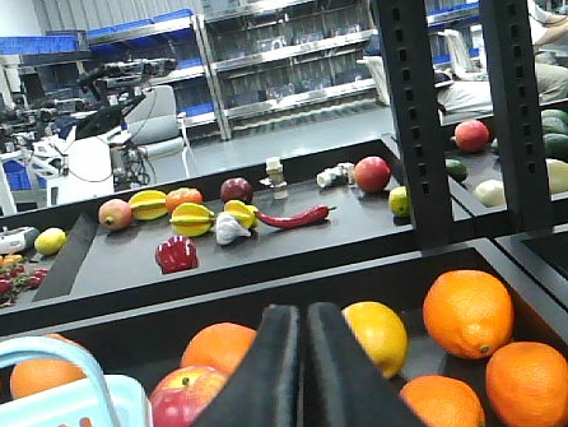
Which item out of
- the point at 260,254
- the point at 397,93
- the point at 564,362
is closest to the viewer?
the point at 564,362

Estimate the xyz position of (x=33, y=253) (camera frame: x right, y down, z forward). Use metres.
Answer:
(-0.586, 0.092, 1.508)

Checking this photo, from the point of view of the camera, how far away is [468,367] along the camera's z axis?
66.5 centimetres

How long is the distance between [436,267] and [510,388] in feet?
0.937

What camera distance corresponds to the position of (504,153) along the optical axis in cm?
81.9

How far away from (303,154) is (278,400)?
4.875 feet

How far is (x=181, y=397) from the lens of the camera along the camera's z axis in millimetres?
579

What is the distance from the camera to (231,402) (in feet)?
0.275

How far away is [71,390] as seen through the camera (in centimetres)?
47.5

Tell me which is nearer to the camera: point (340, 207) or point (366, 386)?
point (366, 386)

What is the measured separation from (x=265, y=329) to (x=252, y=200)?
4.622ft

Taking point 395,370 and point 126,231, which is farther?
point 126,231

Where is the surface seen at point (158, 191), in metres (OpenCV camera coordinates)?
(-0.316, -0.054, 1.597)

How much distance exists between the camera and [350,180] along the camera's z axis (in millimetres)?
1487

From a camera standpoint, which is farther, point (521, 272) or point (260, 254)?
point (260, 254)

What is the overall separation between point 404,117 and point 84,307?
1.743 ft

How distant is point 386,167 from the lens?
133.1 cm

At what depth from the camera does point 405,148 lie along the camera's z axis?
2.619 feet

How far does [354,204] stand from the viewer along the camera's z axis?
1320 millimetres

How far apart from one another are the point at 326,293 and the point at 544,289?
0.876 feet

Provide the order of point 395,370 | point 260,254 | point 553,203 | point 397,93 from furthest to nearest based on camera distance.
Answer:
point 260,254
point 553,203
point 397,93
point 395,370

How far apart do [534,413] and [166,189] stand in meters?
1.212

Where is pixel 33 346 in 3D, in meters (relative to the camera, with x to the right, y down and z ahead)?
(-0.128, 0.068, 0.330)
